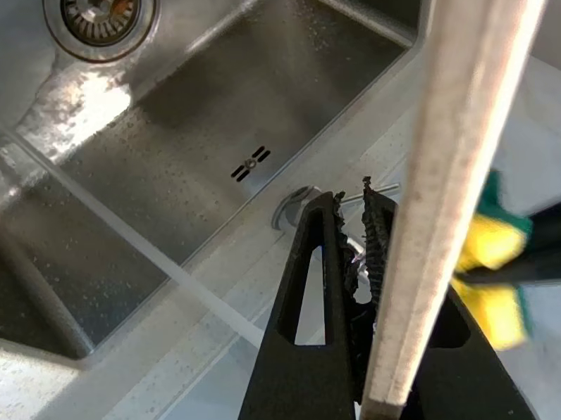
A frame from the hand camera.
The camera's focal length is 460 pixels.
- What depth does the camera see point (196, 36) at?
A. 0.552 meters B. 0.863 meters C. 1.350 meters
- A
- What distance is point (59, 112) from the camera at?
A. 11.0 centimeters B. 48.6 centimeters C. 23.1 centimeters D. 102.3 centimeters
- B
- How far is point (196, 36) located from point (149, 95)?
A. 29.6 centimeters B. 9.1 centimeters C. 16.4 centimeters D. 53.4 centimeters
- B
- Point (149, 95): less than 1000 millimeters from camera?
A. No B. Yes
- B
